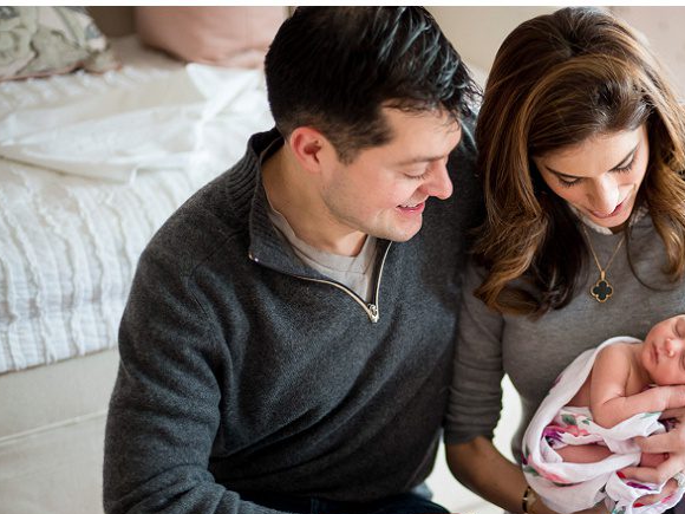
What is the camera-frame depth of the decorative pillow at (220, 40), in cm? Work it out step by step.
Edges: (133, 15), (287, 15)
Real span parallel to the image plane ≈ 37.5 cm
Span in the image = 287 − 133 = 154 px
Focal length ≈ 1080 px
Distance = focal length × real span / span in the image = 1080 × 37.5 / 154 = 263.0 cm
